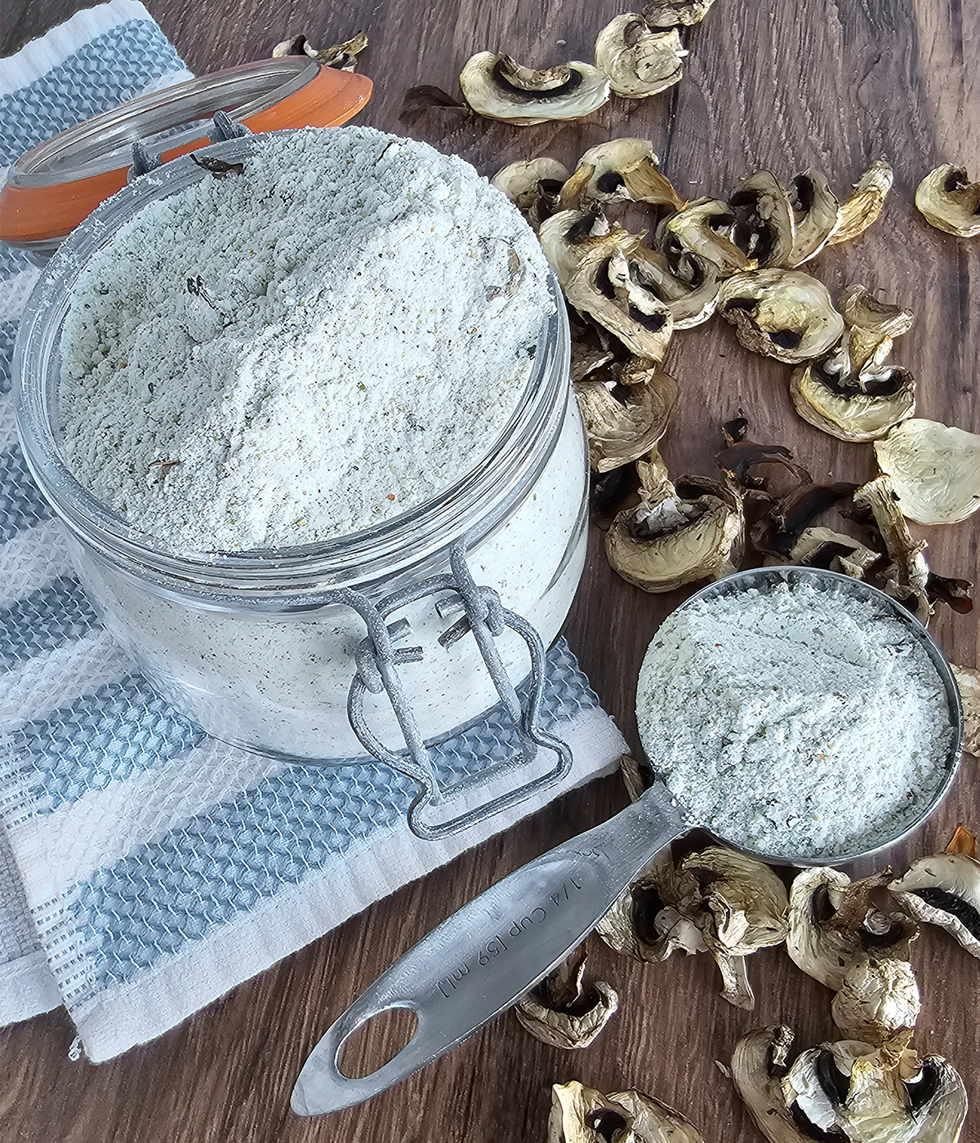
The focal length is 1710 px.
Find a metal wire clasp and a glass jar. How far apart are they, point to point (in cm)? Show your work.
Metal wire clasp: pixel (389, 680), depth ≈ 28.7 cm
Glass jar: pixel (285, 599), depth ≈ 28.6 cm
Gap in the image plane ≈ 2.2 cm
Depth gap = 28.7 - 28.6 = 0.1 cm
Distance = sqrt(gap in the image plane^2 + depth gap^2) = sqrt(2.2^2 + 0.1^2) = 2.2 cm
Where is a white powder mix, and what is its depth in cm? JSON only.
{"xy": [300, 343], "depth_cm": 27.5}
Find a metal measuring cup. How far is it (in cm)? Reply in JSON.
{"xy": [562, 900], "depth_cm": 34.2}
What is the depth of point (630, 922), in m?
0.355
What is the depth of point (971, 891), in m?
0.349
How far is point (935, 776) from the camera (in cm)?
35.2
